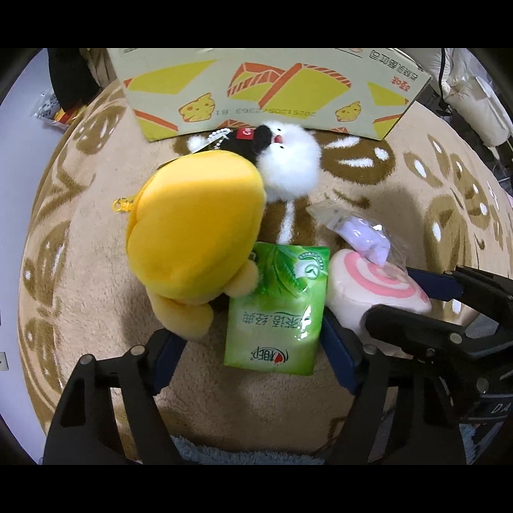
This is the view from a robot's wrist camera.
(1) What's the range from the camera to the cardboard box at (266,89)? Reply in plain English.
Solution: By my estimate, the cardboard box at (266,89) is 10.6 cm from the camera.
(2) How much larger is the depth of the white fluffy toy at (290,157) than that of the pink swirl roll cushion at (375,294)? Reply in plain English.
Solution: The white fluffy toy at (290,157) sits deeper in the scene than the pink swirl roll cushion at (375,294), by 2.0 cm.
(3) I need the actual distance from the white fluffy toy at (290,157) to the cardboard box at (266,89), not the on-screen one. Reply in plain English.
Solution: From the white fluffy toy at (290,157) to the cardboard box at (266,89) it is 6.3 cm.
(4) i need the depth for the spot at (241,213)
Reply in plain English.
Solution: Along the camera's viewing axis, the spot at (241,213) is 8.6 cm out.
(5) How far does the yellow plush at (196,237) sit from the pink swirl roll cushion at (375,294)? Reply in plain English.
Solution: From the pink swirl roll cushion at (375,294) to the yellow plush at (196,237) it is 9.1 cm.
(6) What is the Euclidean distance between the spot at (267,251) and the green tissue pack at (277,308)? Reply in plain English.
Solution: The estimated distance from the green tissue pack at (277,308) to the spot at (267,251) is 2.9 cm.
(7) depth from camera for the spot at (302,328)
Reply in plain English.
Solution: By my estimate, the spot at (302,328) is 9.5 cm from the camera.
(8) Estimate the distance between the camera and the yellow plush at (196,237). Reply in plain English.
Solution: From where the picture was taken, the yellow plush at (196,237) is about 8.1 cm away.
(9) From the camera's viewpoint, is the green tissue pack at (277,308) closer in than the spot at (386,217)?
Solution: Yes
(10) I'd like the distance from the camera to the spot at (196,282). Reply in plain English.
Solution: The spot at (196,282) appears at a camera distance of 8.0 cm.
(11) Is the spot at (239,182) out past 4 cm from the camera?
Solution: Yes
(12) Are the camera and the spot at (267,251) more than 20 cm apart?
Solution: No
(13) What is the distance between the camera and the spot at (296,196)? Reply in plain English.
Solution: From the lens, the spot at (296,196) is about 11.9 cm away.
